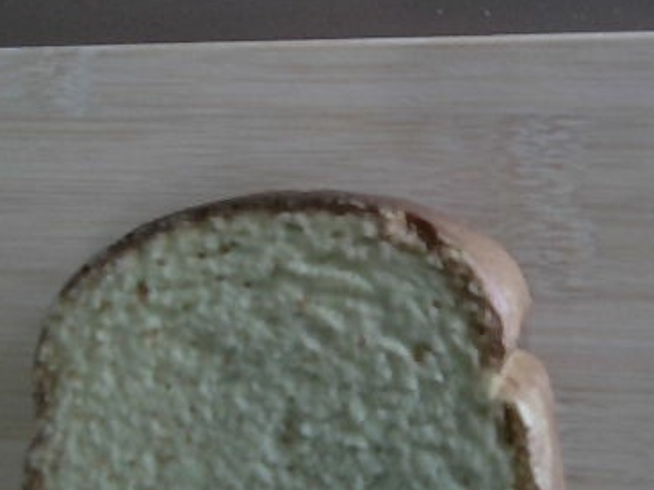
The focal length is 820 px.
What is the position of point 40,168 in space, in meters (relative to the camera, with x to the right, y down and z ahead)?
(-0.066, -0.018, 0.198)

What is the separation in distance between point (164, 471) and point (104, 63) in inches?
3.68

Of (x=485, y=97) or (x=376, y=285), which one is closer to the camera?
(x=376, y=285)

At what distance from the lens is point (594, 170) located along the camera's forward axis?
16.5 centimetres

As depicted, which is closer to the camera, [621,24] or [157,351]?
[157,351]

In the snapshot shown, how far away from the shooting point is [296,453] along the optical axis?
0.15 meters

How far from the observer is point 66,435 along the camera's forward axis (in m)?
0.16

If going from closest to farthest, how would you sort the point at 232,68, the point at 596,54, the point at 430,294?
1. the point at 430,294
2. the point at 596,54
3. the point at 232,68

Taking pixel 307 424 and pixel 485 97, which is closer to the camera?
pixel 307 424

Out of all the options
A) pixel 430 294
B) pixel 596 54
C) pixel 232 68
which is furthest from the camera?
pixel 232 68

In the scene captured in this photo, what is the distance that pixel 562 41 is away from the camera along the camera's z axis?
0.17 m

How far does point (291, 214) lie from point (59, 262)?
0.07 meters

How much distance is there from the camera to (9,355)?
201mm

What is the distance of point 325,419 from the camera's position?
0.15 m

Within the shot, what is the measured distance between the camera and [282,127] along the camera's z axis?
18.3cm

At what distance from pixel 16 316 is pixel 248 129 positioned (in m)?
0.07

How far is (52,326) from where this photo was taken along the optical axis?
165 mm

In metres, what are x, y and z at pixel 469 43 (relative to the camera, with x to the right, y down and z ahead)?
(0.030, -0.043, 0.172)

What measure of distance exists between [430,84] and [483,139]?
17 mm

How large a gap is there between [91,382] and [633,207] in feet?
0.37

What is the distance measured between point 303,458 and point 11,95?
0.11 metres

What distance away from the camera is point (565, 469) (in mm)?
169

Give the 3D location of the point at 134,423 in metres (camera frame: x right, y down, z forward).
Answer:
(-0.035, 0.033, 0.159)
